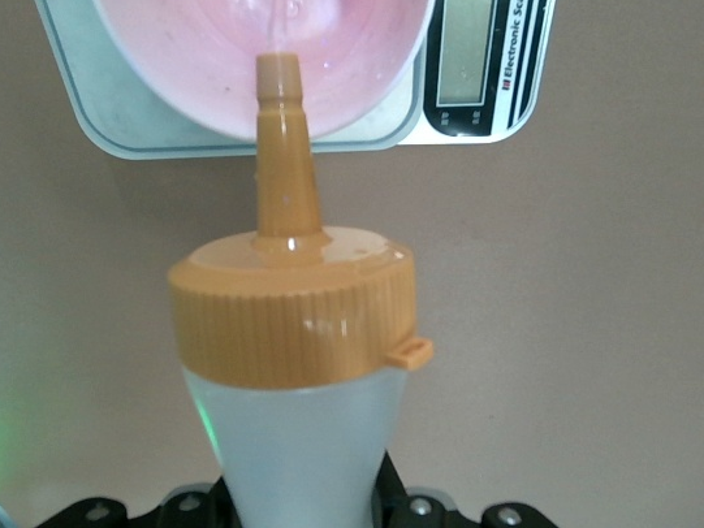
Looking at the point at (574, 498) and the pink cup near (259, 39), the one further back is the point at (574, 498).
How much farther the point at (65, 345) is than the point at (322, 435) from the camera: 230 mm.
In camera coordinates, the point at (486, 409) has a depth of 377 mm.
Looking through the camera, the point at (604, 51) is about 235 mm away.
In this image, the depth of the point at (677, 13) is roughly 227 mm.
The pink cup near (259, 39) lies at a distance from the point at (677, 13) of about 188 mm.
